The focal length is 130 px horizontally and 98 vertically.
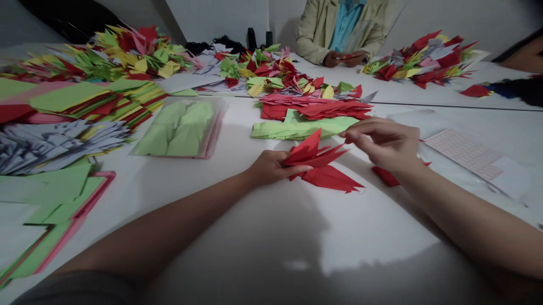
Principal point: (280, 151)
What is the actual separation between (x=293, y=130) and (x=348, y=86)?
300 mm

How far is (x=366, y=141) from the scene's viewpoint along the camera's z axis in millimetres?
173

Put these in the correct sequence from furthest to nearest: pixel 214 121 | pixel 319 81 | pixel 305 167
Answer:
pixel 319 81 > pixel 214 121 > pixel 305 167

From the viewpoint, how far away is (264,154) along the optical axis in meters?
0.238

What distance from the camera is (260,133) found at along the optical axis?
335 millimetres

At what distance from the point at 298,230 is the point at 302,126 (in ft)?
0.922

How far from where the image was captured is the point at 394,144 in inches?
6.77

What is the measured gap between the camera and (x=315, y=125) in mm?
328

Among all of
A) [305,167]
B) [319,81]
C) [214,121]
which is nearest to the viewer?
[305,167]

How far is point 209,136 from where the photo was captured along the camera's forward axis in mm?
308

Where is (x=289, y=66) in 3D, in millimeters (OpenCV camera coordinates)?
(32, -394, 465)

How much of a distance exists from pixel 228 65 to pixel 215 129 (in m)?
0.399

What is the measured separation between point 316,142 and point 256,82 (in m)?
0.357

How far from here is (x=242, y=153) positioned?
310mm

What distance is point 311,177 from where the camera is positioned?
0.851 feet

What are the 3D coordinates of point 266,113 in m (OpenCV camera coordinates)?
(-0.038, -0.147, 0.377)

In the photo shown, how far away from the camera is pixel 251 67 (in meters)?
0.482

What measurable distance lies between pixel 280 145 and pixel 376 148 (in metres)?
0.203

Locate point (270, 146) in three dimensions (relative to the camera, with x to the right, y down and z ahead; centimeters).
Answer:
(-2.3, -1.8, 32.9)

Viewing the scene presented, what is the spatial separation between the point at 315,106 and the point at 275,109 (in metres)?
0.110

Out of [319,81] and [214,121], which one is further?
[319,81]
